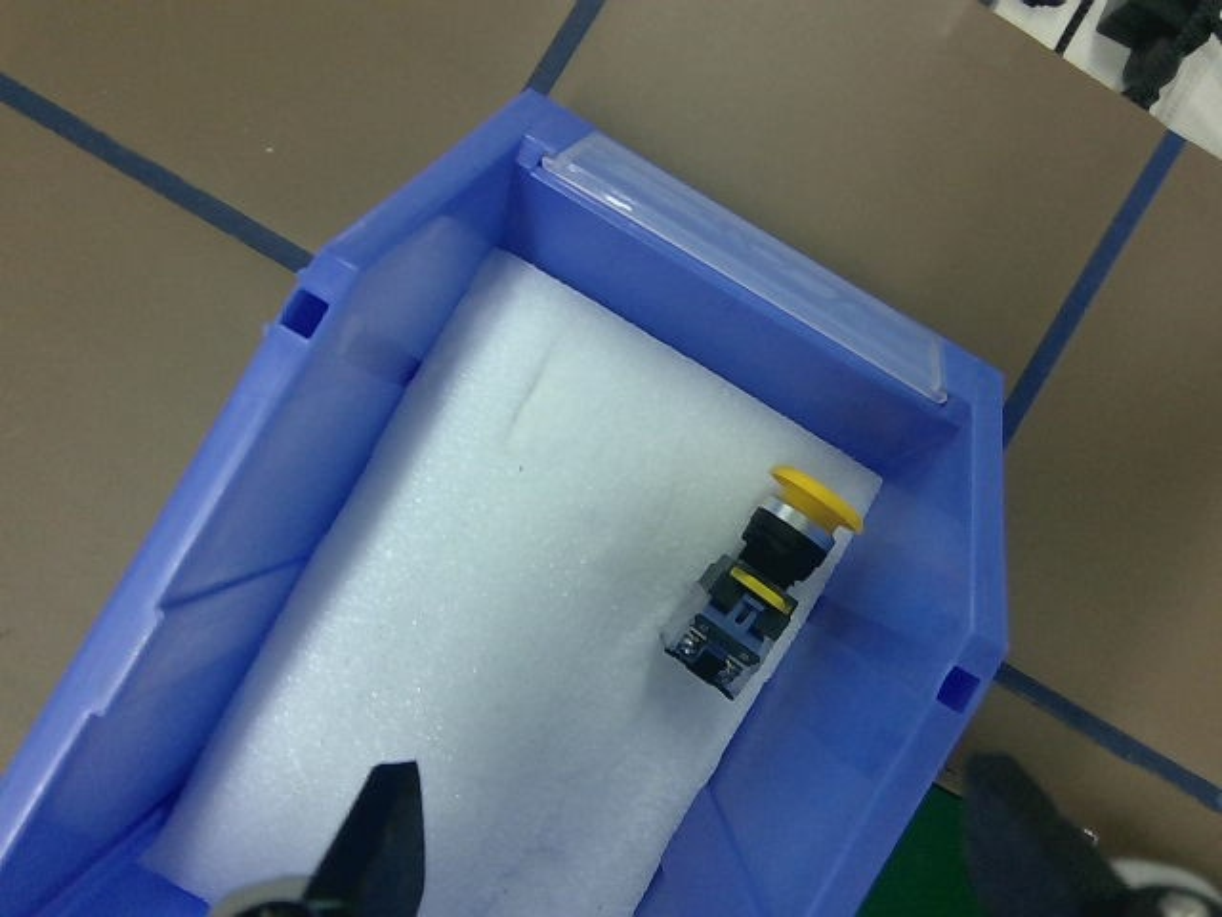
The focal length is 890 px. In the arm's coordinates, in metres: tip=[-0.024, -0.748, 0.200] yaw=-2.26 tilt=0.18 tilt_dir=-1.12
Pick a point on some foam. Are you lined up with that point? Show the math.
Foam: at (562, 472)
Where the gripper would land: (620, 641)
Offset right in the image ≈ -0.019 m
Offset up in the image ≈ 0.063 m
Image right, in the arm's axes = (cos(yaw), sin(yaw)) = (cos(-2.26), sin(-2.26)) = (-0.636, -0.772)
Image up, in the arm's axes = (-sin(yaw), cos(yaw)) = (0.772, -0.636)
Move = offset right * image right + offset up * image up = -0.019 * (-0.636, -0.772) + 0.063 * (0.772, -0.636) = (0.061, -0.025) m
Target = tip + move = (-0.024, -0.748) + (0.061, -0.025) = (0.037, -0.773) m
Length of the move = sqrt(0.061^2 + (-0.025)^2) = 0.066 m
Lined up (within 0.02 m)? 0.066 >= 0.02, so no
